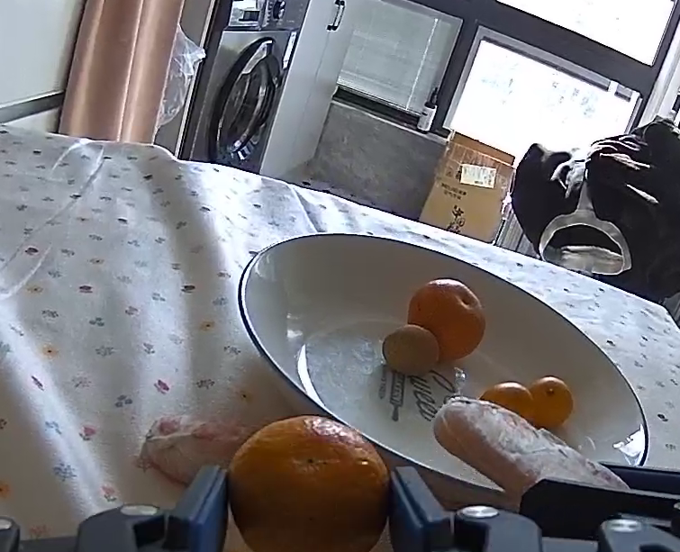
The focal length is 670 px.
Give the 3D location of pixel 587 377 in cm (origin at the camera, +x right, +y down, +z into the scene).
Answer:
(13.5, 5.4, 34.4)

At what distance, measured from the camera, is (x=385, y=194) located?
9.554 feet

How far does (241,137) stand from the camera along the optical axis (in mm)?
2013

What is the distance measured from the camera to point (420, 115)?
2.854 metres

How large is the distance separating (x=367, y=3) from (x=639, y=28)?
46.07 inches

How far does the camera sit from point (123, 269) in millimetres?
345

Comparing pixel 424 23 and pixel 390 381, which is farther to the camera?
pixel 424 23

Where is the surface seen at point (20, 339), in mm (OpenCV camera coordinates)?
(-135, 26, 259)

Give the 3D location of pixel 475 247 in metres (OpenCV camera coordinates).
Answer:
(0.115, -0.025, 0.563)

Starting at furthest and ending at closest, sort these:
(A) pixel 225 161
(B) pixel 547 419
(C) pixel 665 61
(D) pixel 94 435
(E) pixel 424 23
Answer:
1. (E) pixel 424 23
2. (C) pixel 665 61
3. (A) pixel 225 161
4. (B) pixel 547 419
5. (D) pixel 94 435

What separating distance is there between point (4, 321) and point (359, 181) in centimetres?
272.4

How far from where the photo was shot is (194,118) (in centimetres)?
166.0

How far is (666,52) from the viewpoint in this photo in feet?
7.918

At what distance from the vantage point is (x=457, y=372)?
0.349 meters

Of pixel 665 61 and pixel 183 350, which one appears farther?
pixel 665 61

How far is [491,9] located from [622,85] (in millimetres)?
636

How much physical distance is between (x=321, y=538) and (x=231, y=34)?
1708 millimetres

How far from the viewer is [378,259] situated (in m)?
0.383

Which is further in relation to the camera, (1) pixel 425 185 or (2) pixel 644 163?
(1) pixel 425 185

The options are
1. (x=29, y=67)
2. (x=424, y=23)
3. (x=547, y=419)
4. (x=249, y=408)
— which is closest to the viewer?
(x=249, y=408)

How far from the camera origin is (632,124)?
103.30 inches

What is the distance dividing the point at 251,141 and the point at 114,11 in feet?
3.250

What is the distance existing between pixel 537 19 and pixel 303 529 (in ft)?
9.327
